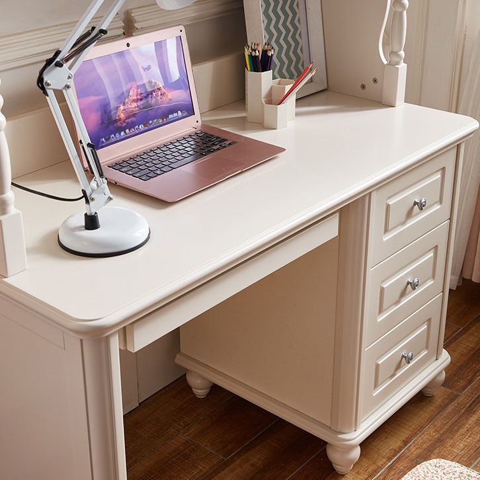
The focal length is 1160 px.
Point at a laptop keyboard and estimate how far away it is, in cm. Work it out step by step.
Location: (171, 155)
Opposite edges: (109, 167), (236, 142)
Size in the image = √((236 - 109)² + (167 - 142)²) = 129 px
Actual size ≈ 28.8 cm
Distance = focal length · actual size / size in the image = 1160 · 28.8 / 129 = 259.0 cm
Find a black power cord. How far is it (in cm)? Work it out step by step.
Location: (46, 194)
Opposite edges: (12, 184), (83, 199)
Size in the image = √((83 - 12)² + (199 - 184)²) = 73 px
Actual size ≈ 14.6 cm
Distance = focal length · actual size / size in the image = 1160 · 14.6 / 73 = 232.0 cm
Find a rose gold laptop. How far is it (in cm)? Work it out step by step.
Location: (155, 119)
Opposite edges: (90, 53), (217, 182)
Size in the image = √((217 - 90)² + (182 - 53)²) = 181 px
Actual size ≈ 40.1 cm
Distance = focal length · actual size / size in the image = 1160 · 40.1 / 181 = 257.0 cm
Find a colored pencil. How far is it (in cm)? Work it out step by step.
Location: (297, 81)
Opposite edges: (278, 104), (313, 62)
Size in the image = √((313 - 278)² + (104 - 62)²) = 55 px
Actual size ≈ 13.0 cm
Distance = focal length · actual size / size in the image = 1160 · 13.0 / 55 = 274.2 cm
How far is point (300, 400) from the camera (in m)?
2.913
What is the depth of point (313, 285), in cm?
275.2
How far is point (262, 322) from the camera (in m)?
2.903
